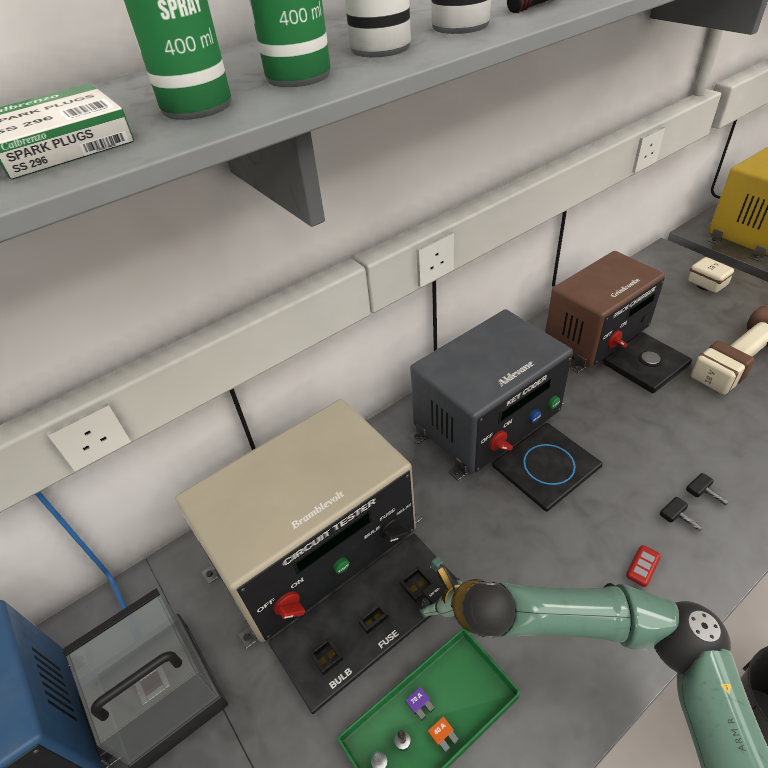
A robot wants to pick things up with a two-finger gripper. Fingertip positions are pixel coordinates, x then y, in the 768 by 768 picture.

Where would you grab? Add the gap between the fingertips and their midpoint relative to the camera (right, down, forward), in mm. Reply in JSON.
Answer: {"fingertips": [[668, 495], [677, 529]], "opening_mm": 68, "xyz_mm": [512, 227, 1017]}

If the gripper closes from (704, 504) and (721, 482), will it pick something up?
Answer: Yes

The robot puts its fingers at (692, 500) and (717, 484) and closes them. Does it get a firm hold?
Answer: Yes

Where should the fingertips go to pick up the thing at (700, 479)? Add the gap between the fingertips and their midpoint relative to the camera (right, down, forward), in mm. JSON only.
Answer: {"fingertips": [[689, 502], [716, 478]], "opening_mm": 84, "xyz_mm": [579, 193, 1043]}

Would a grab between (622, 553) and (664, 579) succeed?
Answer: Yes

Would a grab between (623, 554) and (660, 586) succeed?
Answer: Yes

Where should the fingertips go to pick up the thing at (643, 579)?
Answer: [[625, 558], [659, 577]]

